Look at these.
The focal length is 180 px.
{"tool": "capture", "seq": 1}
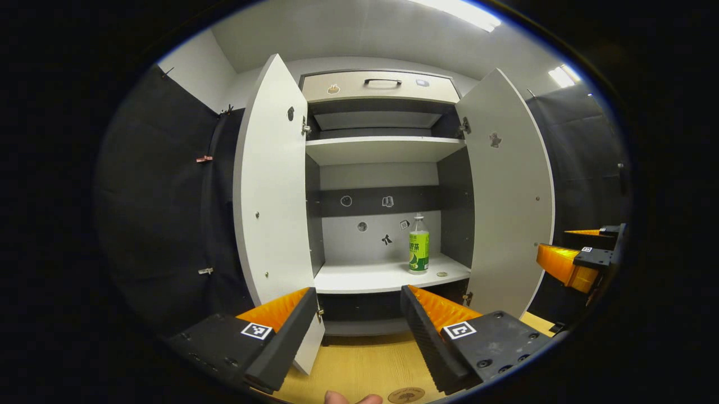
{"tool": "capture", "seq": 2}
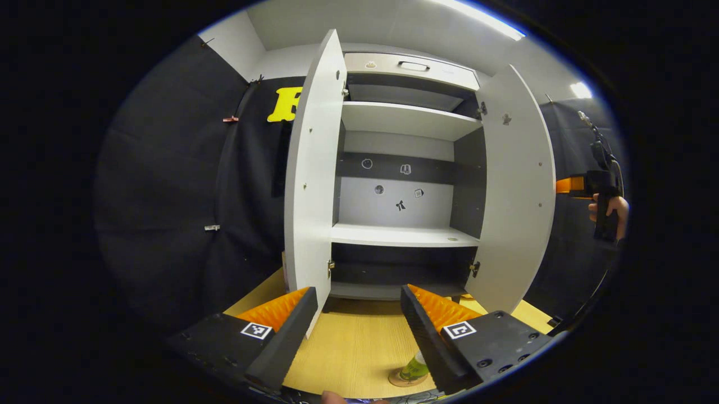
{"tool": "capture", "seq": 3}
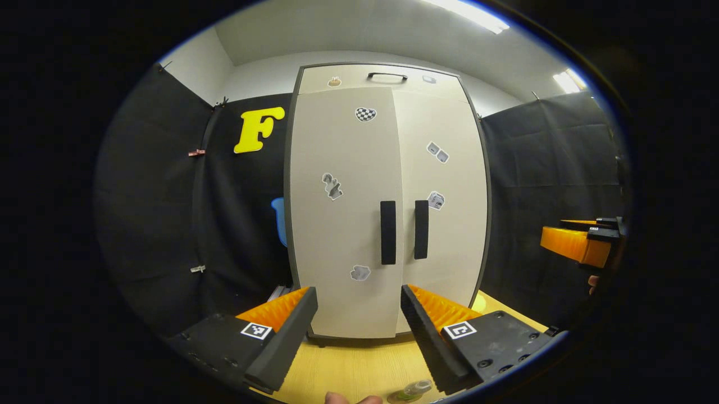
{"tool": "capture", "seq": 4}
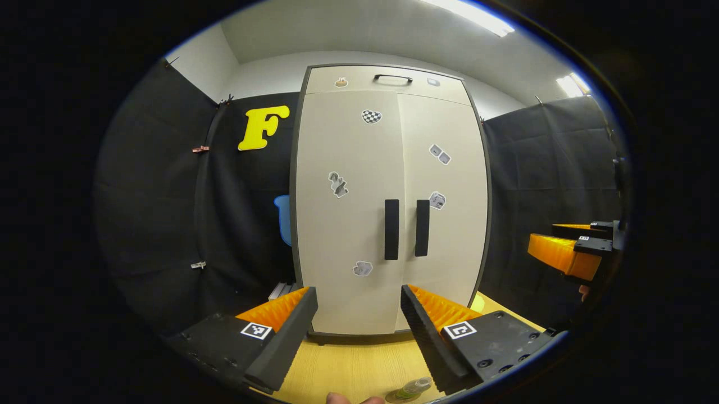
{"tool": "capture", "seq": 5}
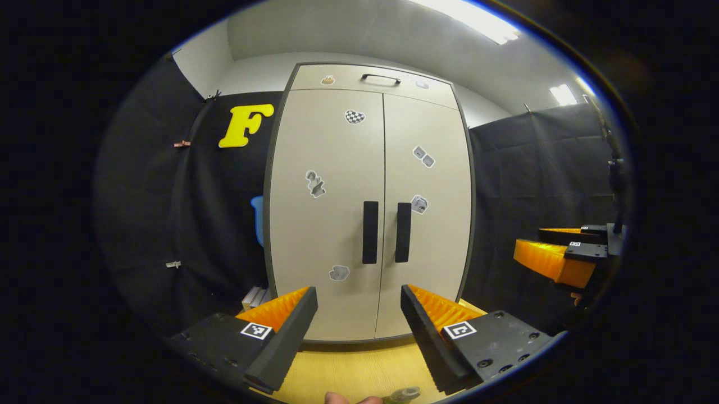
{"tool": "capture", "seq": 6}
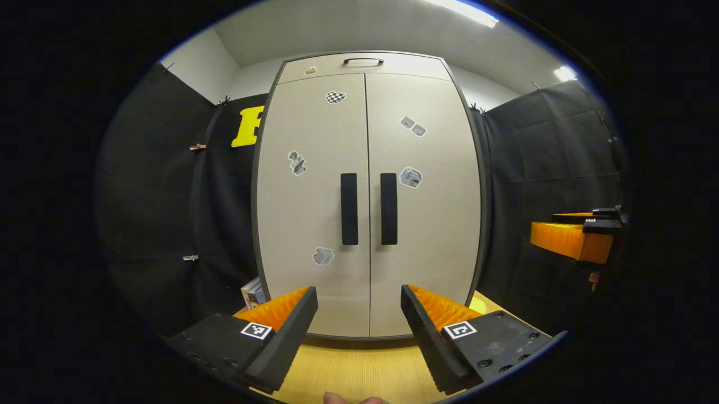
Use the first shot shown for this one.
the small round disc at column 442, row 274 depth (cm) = 46.9
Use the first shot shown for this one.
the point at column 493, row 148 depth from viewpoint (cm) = 32.4
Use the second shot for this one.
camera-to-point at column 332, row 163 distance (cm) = 43.5
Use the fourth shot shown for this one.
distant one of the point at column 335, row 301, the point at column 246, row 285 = point at column 246, row 285
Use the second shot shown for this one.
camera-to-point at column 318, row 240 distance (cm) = 35.8
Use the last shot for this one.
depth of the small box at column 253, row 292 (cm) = 44.1
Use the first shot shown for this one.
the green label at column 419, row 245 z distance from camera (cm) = 50.7
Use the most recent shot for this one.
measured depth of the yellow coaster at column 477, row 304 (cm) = 49.1
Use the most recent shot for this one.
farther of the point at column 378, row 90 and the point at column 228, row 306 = point at column 228, row 306
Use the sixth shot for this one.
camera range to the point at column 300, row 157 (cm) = 36.0
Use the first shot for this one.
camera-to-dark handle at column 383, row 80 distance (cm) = 43.6
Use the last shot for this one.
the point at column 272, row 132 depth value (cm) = 36.6
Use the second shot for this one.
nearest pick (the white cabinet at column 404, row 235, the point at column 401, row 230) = white cabinet at column 404, row 235
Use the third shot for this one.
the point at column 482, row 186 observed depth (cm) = 39.5
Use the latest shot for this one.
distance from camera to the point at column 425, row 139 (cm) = 34.3
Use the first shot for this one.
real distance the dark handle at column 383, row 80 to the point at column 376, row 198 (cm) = 49.0
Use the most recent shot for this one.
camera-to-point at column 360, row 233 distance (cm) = 35.0
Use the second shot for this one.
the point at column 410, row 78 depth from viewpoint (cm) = 45.7
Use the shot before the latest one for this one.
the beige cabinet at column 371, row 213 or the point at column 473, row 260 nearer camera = beige cabinet at column 371, row 213
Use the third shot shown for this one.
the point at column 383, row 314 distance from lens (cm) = 40.7
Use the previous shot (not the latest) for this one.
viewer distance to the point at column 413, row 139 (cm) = 40.4
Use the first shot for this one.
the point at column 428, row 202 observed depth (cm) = 68.9
